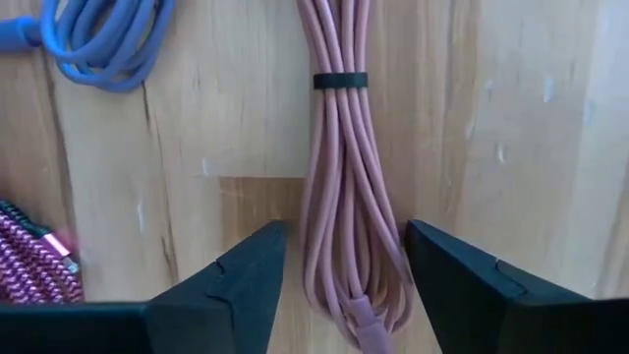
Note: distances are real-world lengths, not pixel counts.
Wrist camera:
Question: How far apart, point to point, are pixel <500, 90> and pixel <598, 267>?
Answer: ~6.9 centimeters

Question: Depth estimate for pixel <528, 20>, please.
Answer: ~9.5 centimeters

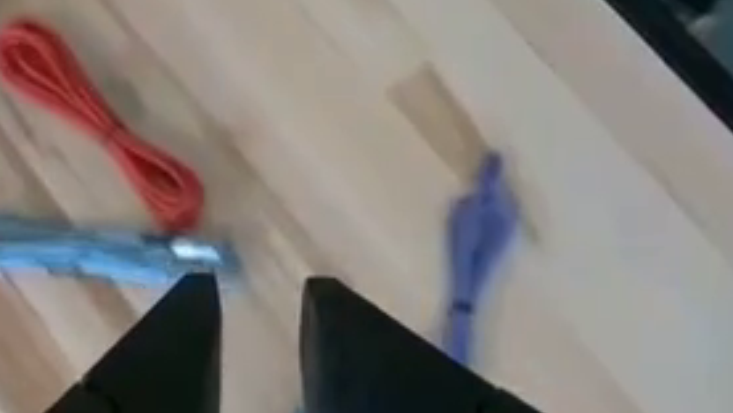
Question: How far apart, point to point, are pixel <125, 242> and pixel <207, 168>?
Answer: ~6.3 centimeters

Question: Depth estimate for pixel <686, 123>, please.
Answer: ~50.9 centimeters

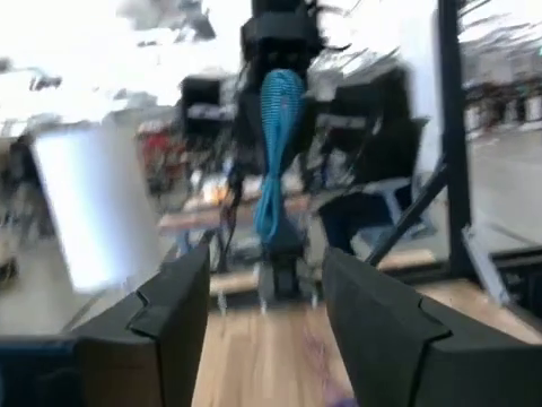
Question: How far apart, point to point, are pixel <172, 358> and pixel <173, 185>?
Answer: ~503.0 centimeters

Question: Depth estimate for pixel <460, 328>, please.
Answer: ~6.5 centimeters

